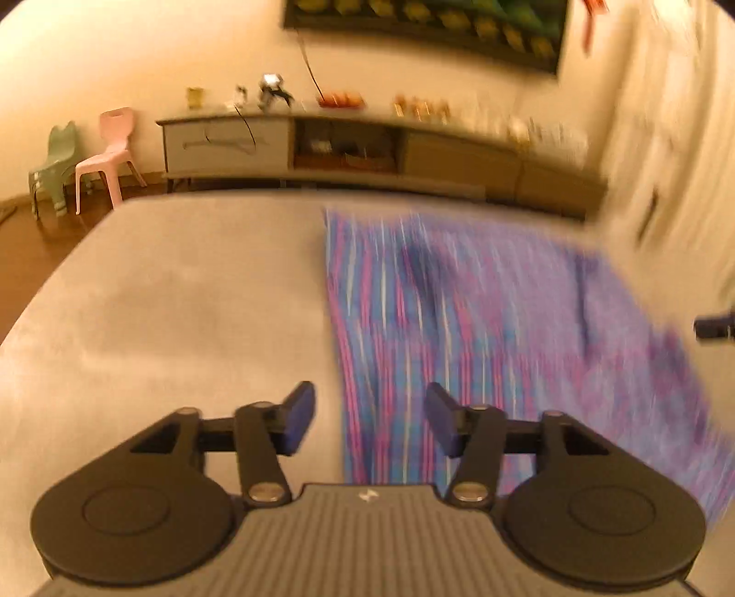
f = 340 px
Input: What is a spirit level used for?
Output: It is used to check whether a surface is perfectly horizontal or vertical.
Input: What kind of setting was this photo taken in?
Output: Indoors, in a furnished room
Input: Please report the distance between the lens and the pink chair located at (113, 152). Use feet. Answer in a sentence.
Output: In camera coordinates, the pink chair located at (113, 152) has a depth of 4 feet.
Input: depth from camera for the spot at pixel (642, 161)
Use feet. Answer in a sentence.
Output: In this image, the depth of the spot at pixel (642, 161) is roughly 4 feet.
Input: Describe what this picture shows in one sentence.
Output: A black two-fingered gripper points at a striped blue and purple cloth spread over a pale surface, with a long low cabinet and two small chairs in the background.
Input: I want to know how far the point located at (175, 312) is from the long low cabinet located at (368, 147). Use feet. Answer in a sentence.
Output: Between the point located at (175, 312) and the long low cabinet located at (368, 147), the distance is 5 feet.
